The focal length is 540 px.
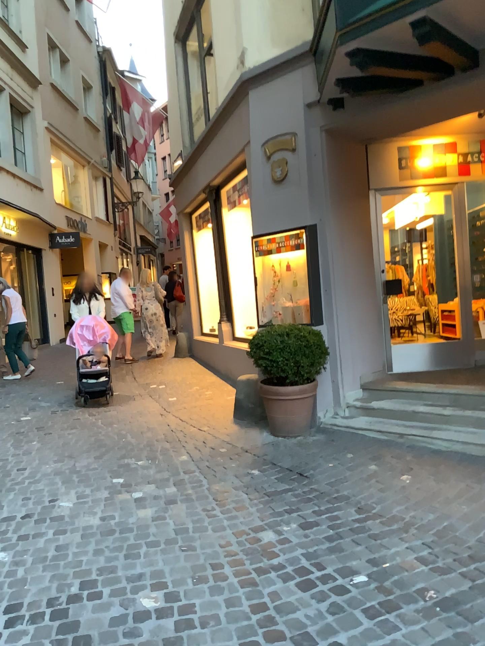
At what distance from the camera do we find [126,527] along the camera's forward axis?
10.2ft

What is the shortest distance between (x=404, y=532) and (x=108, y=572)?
1.56 metres

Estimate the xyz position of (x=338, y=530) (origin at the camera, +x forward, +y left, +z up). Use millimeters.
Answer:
(2984, -539, -1190)

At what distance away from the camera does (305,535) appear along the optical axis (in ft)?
9.66

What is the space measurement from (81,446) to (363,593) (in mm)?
3053

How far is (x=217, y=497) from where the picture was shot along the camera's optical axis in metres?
3.54

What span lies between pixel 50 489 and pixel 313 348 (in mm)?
2384

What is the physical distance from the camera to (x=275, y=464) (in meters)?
4.13

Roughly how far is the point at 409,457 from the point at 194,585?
2.24 m

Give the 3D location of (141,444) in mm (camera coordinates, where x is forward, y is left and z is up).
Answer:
(4770, 887, -1139)

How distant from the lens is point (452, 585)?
2.40 m

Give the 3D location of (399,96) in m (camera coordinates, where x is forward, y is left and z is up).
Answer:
(4.43, -1.30, 1.82)

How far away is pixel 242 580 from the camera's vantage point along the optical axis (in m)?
2.52

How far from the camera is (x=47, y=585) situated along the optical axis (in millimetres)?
2537

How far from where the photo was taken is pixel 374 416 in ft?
16.1

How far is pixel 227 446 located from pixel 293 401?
695 mm

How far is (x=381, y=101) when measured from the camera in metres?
4.52
